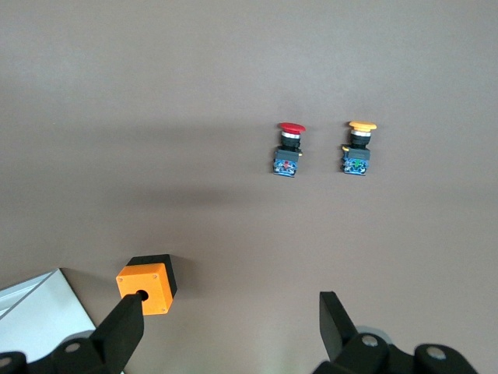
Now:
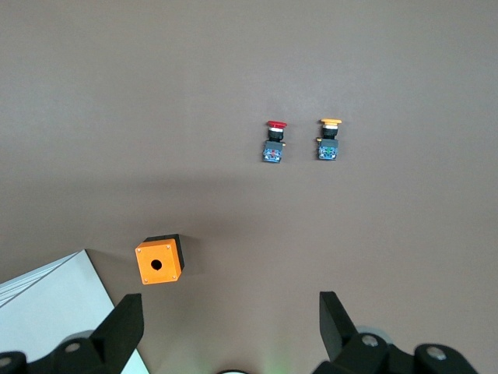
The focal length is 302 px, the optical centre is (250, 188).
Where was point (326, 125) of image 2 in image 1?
[356, 131]
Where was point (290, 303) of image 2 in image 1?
[299, 332]
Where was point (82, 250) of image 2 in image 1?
[57, 269]
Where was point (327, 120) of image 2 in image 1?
[358, 125]
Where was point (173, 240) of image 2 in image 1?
[162, 264]
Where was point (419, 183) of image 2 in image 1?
[466, 203]
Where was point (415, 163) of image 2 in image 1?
[464, 179]
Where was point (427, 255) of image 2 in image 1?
[466, 287]
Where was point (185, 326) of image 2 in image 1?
[179, 352]
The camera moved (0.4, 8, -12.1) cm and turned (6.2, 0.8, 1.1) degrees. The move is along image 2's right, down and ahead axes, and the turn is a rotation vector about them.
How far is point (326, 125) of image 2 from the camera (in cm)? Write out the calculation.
In image 1: (356, 131)
Lens distortion: small
With the camera's turn undone = (356, 131) rotated by (-6.2, -0.8, -1.1) degrees = (349, 163)
Shift in y = 163 - 125 = 38 px
Pixels from centre = 163 - 188 = -25 px
Depth = (focal length · move down - pixels from centre · move ahead) / shift = (302 · 8 - (-25) · (-12.1)) / 38 = (2416 - 302.5) / 38 = 2113.5 / 38 = 55.6 cm
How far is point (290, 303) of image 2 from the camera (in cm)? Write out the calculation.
In image 1: (299, 332)
Lens distortion: small
With the camera's turn undone = (299, 332) rotated by (-6.2, -0.8, -1.1) degrees = (301, 373)
Shift in y = 373 - 303 = 70 px
Pixels from centre = 373 - 188 = 185 px
Depth = (focal length · move down - pixels from centre · move ahead) / shift = (302 · 8 - 185 · (-12.1)) / 70 = (2416 - (-2238.5)) / 70 = 4654.5 / 70 = 66.5 cm
